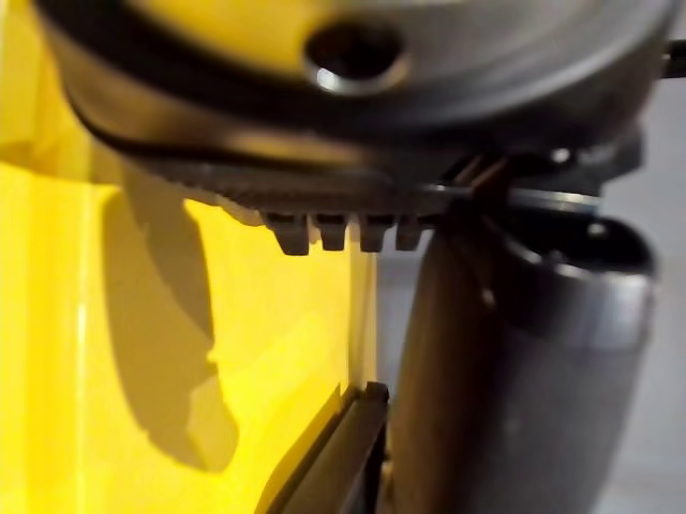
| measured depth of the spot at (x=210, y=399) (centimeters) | 12.5 |
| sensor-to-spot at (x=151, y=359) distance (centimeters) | 9.8 |
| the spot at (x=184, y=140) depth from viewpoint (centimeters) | 5.0 |
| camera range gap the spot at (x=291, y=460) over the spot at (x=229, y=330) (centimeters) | 5.9 |
